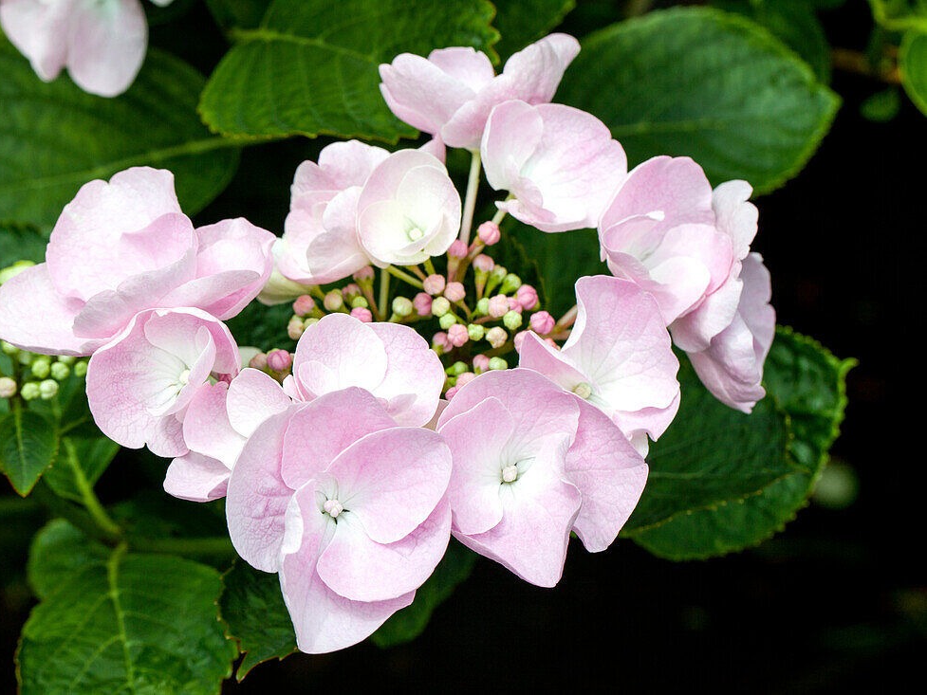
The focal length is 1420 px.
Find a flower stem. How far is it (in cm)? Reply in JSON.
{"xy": [471, 196], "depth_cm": 25.4}
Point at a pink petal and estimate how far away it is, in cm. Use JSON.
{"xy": [314, 594], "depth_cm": 22.3}
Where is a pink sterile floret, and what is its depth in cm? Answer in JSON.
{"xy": [126, 267], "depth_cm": 23.5}
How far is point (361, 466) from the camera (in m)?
0.221
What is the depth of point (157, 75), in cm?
34.0
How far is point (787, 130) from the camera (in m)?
0.330
